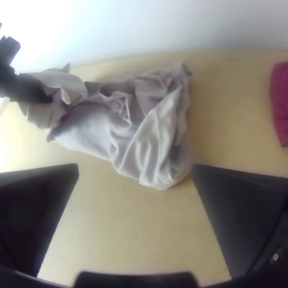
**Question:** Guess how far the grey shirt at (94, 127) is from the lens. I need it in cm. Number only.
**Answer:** 33.6

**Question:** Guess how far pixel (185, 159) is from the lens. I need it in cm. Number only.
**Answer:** 27.6

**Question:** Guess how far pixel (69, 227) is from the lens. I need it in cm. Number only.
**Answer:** 29.4

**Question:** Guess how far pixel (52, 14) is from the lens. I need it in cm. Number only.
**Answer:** 47.4

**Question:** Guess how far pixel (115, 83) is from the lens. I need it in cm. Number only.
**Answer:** 33.2

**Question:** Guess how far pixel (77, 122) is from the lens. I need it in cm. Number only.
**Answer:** 34.3

